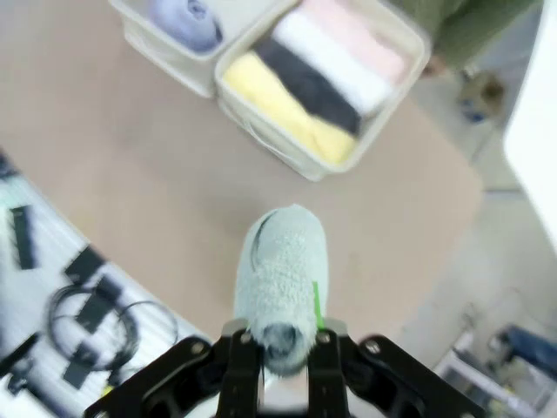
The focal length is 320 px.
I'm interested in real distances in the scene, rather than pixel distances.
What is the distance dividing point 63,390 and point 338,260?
75.8cm

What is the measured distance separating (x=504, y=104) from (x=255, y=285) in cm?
202.4

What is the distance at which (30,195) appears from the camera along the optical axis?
567mm

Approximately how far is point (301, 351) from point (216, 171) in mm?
436

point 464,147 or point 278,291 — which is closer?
point 278,291

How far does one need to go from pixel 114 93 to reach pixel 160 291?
350 mm

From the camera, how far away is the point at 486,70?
1.452 m

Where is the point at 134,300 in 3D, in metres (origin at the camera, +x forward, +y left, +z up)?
(0.628, 0.318, -0.185)

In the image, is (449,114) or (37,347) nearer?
(37,347)

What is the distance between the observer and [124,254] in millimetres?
484

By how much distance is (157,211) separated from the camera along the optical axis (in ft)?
1.612

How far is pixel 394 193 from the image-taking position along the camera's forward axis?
566mm

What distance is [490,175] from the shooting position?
1.695 meters

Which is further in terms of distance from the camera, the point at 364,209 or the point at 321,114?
the point at 364,209

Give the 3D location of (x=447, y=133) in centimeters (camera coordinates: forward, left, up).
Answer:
(161.3, -98.1, 48.3)

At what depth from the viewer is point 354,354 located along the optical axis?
0.100m

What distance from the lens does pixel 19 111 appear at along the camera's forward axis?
1.404ft
